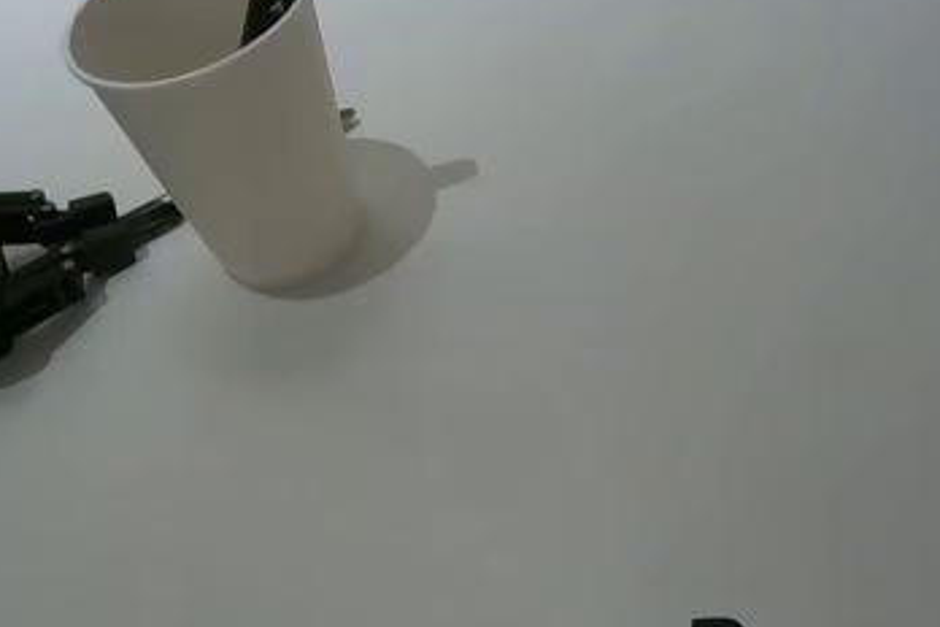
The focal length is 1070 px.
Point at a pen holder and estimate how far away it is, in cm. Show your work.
Location: (233, 125)
Edges: (154, 174), (323, 44)
Span in pixels = √((323 - 154)² + (174 - 44)²) = 213 px
True span ≈ 7.4 cm
Depth = focal length · true span / span in pixels = 1070 · 7.4 / 213 = 37.2 cm
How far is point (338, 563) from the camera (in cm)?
34.9
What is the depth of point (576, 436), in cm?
36.2
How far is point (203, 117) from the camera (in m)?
0.34
